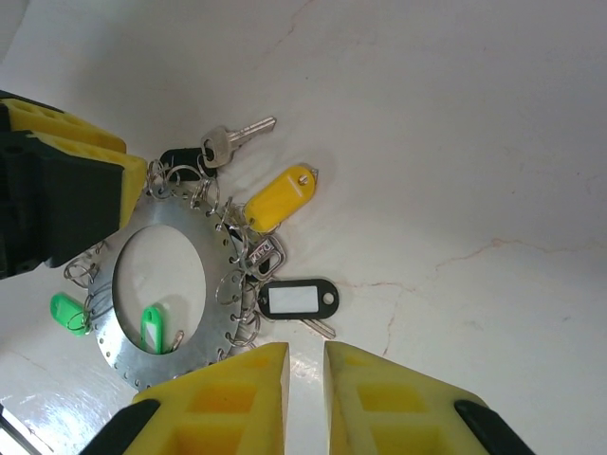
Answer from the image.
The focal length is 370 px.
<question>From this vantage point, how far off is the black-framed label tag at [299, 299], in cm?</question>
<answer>Estimated at 20.9 centimetres.</answer>
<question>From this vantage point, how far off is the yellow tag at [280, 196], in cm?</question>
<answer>Estimated at 21.2 centimetres.</answer>
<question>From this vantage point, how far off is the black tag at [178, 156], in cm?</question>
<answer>Estimated at 24.7 centimetres.</answer>
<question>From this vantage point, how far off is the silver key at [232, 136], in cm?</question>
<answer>Estimated at 23.2 centimetres.</answer>
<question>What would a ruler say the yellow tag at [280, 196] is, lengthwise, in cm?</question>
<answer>About 5.1 centimetres, I think.</answer>
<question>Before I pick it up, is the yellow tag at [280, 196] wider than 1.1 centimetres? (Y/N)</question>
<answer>Y</answer>
